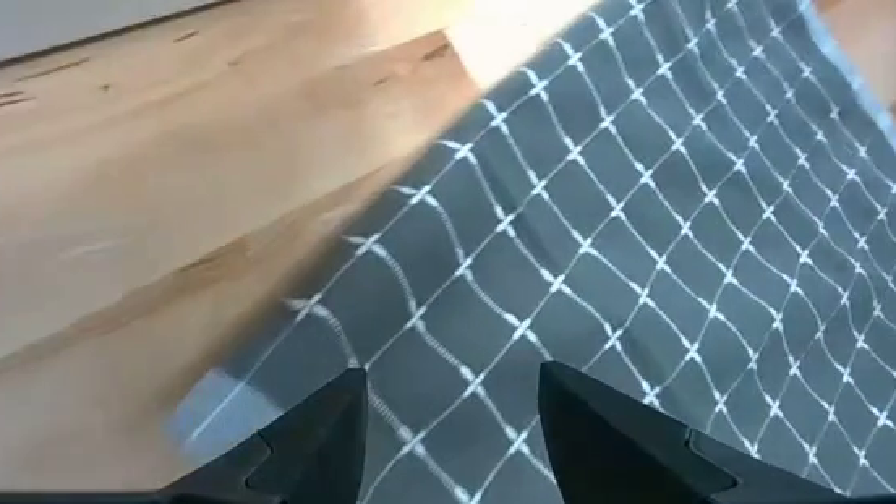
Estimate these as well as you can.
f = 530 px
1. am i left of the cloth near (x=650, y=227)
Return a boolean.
true
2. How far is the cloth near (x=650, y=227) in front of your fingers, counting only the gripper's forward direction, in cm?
The fingertips would come level with the cloth near (x=650, y=227) after a forward move of 16.4 cm.
